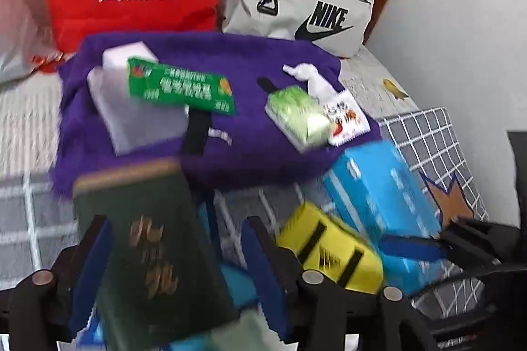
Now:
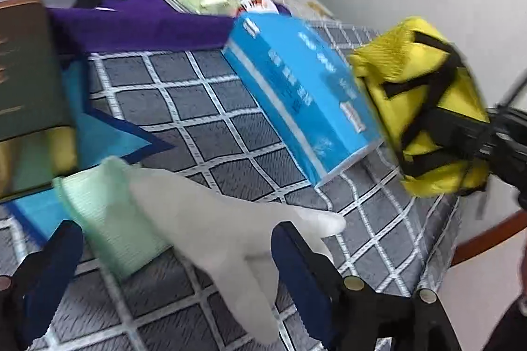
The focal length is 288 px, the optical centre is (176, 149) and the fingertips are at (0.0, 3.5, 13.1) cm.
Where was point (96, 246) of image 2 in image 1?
out of view
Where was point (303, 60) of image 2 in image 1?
[394, 206]
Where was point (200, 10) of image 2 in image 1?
[306, 139]
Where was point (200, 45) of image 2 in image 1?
[305, 172]
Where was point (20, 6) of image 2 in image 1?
[163, 178]
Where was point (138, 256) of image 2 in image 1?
out of view
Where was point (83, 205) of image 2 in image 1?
[226, 348]
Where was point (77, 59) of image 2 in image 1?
[204, 201]
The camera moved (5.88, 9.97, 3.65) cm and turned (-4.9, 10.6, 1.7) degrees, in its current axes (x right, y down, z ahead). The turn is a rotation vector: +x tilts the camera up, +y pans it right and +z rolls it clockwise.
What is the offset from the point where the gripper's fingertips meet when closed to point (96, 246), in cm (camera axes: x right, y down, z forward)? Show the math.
In image 1: out of view, so can't triangulate
Estimated depth ≈ 14.3 cm
Right of the camera ≈ -4.3 cm
Down from the camera ≈ 5.2 cm
From the fingertips = (right, down, depth) − fingertips = (-4.3, 5.2, 14.3) − (0.0, 3.5, 13.1) = (-4.3, 1.7, 1.2) cm
Would closing now pinch that exact spot? no
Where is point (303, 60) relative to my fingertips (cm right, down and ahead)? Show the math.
In image 1: (394, 206)
Lens distortion: too large to triangulate
Estimated depth ≈ 20.9 cm
Right of the camera ≈ 10.3 cm
Down from the camera ≈ -7.2 cm
From the fingertips = (right, down, depth) − fingertips = (10.3, -7.2, 20.9) − (0.0, 3.5, 13.1) = (10.3, -10.7, 7.8) cm
Would closing now pinch that exact spot? no
